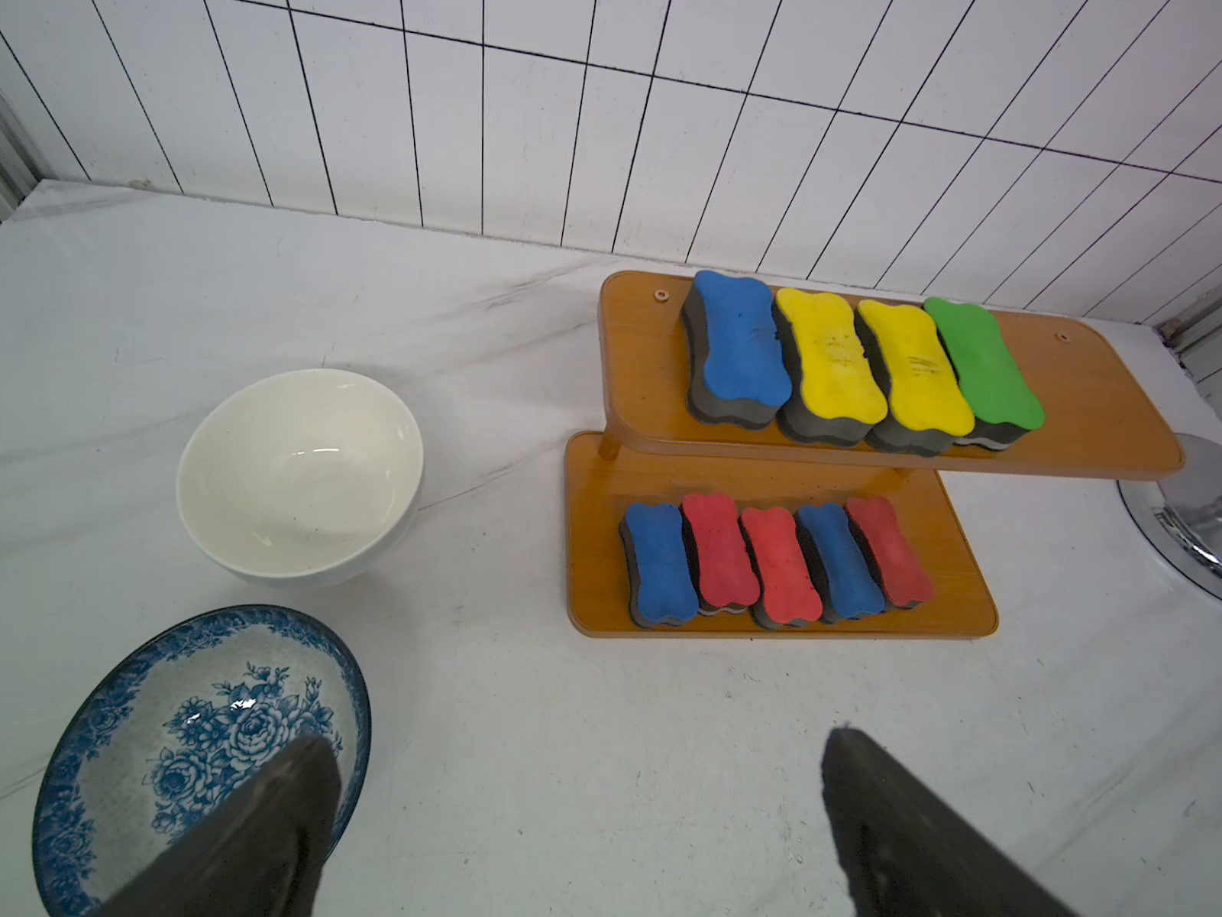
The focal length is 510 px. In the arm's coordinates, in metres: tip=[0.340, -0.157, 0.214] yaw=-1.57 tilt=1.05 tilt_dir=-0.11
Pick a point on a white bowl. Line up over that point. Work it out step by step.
White bowl: at (297, 476)
Going straight down, the gripper lands at: (493, 790)
Error right in the picture ≈ -0.134 m
Error up in the picture ≈ 0.157 m
Picture right, in the arm's axes = (cos(yaw), sin(yaw)) = (cos(-1.57), sin(-1.57)) = (0.001, -1.000)
Picture up, in the arm's axes = (-sin(yaw), cos(yaw)) = (1.000, 0.001)
Move = error right × picture right + error up × picture up = -0.134 × (0.001, -1.000) + 0.157 × (1.000, 0.001) = (0.157, 0.134) m
Goal = tip + move = (0.340, -0.157) + (0.157, 0.134) = (0.497, -0.023) m
Distance to move = √(0.157² + 0.134²) = 0.206 m
Lined up to begin with (within 0.02 m)? 0.206 ≥ 0.02, so no
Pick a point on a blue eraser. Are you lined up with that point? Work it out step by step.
Blue eraser: at (737, 349)
Going straight down, the gripper lands at: (493, 790)
Error right in the picture ≈ 0.079 m
Error up in the picture ≈ 0.141 m
Picture right, in the arm's axes = (cos(yaw), sin(yaw)) = (cos(-1.57), sin(-1.57)) = (0.001, -1.000)
Picture up, in the arm's axes = (-sin(yaw), cos(yaw)) = (1.000, 0.001)
Move = error right × picture right + error up × picture up = 0.079 × (0.001, -1.000) + 0.141 × (1.000, 0.001) = (0.141, -0.079) m
Goal = tip + move = (0.340, -0.157) + (0.141, -0.079) = (0.481, -0.236) m
Distance to move = √(0.141² + (-0.079)²) = 0.162 m
Lined up (within 0.02 m)? 0.162 ≥ 0.02, so no
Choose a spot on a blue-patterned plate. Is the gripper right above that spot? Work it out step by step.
Blue-patterned plate: at (202, 739)
Going straight down, the gripper lands at: (493, 790)
Error right in the picture ≈ -0.139 m
Error up in the picture ≈ 0.018 m
Picture right, in the arm's axes = (cos(yaw), sin(yaw)) = (cos(-1.57), sin(-1.57)) = (0.001, -1.000)
Picture up, in the arm's axes = (-sin(yaw), cos(yaw)) = (1.000, 0.001)
Move = error right × picture right + error up × picture up = -0.139 × (0.001, -1.000) + 0.018 × (1.000, 0.001) = (0.018, 0.139) m
Goal = tip + move = (0.340, -0.157) + (0.018, 0.139) = (0.358, -0.018) m
Distance to move = √(0.018² + 0.139²) = 0.140 m
Lined up (within 0.02 m)? 0.140 ≥ 0.02, so no
